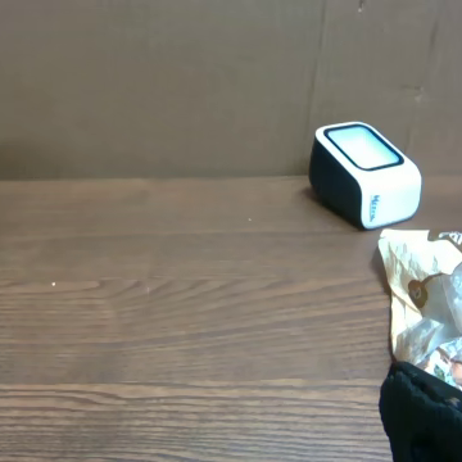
Operator: Could you tell me whether the white barcode scanner would fit into a gap 2.6in wide?
Robot: No
Operator: Could you estimate how far the white barcode scanner is from the camera?
Robot: About 18.0in
